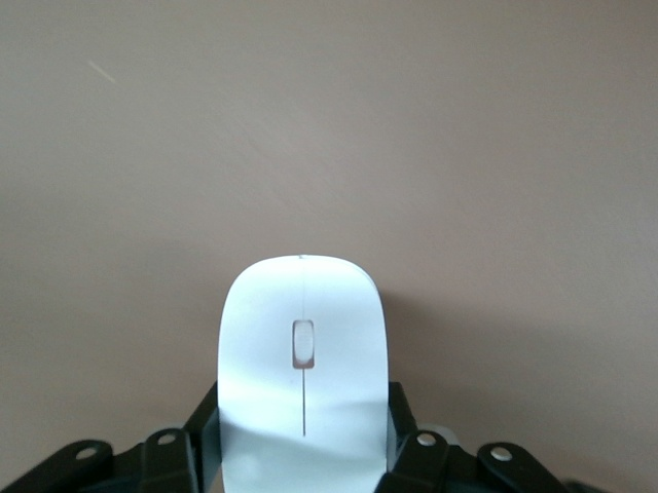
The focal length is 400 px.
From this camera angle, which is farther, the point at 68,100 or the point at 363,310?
the point at 68,100

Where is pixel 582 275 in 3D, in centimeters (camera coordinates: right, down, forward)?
(15.2, 1.5, 24.0)

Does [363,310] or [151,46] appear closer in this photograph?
[363,310]

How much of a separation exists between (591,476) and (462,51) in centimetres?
27.3

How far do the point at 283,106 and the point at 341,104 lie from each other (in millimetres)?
35

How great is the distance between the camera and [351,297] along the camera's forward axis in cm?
14.3

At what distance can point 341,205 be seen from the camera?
0.241 metres

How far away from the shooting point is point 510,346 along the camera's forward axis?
0.800 ft

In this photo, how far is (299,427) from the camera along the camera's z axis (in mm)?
141

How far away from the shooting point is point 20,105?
244 millimetres

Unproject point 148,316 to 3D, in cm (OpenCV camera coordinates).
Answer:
(-11.5, 4.1, 24.8)

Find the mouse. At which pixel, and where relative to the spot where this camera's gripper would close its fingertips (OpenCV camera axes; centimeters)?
[303, 359], offset (0.0, -2.4, -2.3)

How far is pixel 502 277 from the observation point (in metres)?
0.241

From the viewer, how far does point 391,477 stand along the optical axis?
9.1cm

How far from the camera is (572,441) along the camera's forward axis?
0.246 metres

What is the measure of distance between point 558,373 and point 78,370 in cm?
30.1

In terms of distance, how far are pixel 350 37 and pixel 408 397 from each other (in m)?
0.222
